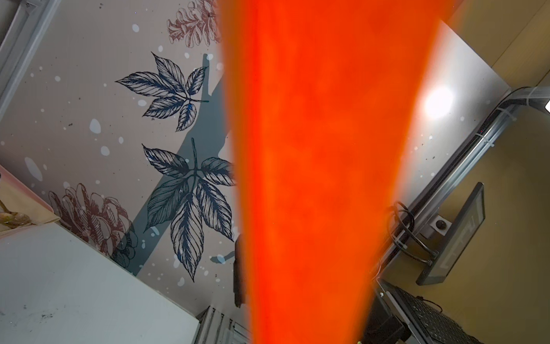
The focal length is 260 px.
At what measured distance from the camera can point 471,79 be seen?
63.2 centimetres

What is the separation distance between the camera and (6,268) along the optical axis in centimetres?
51.4

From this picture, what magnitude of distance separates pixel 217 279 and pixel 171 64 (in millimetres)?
559

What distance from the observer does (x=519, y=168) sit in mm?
735

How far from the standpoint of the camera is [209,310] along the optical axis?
0.764 metres

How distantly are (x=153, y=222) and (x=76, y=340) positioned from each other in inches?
11.05

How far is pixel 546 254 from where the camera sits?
78.9cm

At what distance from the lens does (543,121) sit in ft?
2.326

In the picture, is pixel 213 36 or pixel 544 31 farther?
pixel 544 31

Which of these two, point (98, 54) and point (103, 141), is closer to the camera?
point (98, 54)

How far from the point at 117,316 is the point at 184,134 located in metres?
0.410

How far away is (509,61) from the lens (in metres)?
0.730

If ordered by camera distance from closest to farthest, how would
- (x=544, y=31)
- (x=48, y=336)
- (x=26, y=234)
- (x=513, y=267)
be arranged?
(x=48, y=336) < (x=26, y=234) < (x=544, y=31) < (x=513, y=267)

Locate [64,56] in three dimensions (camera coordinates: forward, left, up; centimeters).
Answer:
(63.0, 51.4, 26.4)

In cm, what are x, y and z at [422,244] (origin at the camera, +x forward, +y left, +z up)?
(68.0, -38.3, -17.4)

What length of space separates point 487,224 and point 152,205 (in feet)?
3.150

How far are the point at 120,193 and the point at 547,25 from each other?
1.246m

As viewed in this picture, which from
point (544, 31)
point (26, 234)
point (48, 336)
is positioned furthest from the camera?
point (544, 31)

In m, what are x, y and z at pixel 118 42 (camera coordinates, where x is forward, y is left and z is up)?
(0.622, 0.379, 0.294)

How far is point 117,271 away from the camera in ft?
2.186

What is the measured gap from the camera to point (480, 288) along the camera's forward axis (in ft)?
2.651

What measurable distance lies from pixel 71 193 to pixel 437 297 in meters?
1.094

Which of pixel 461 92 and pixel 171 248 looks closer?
pixel 461 92
